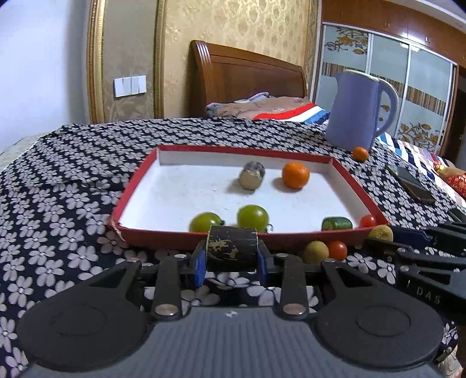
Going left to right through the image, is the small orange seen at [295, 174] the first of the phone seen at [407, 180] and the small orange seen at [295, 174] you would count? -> Yes
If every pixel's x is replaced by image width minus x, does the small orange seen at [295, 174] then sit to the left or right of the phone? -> Right
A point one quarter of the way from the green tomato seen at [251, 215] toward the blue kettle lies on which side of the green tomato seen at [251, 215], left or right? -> Right
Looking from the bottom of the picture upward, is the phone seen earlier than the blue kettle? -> Yes
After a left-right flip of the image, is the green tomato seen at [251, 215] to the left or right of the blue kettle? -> Right
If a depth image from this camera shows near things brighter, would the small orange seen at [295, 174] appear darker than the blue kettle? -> No
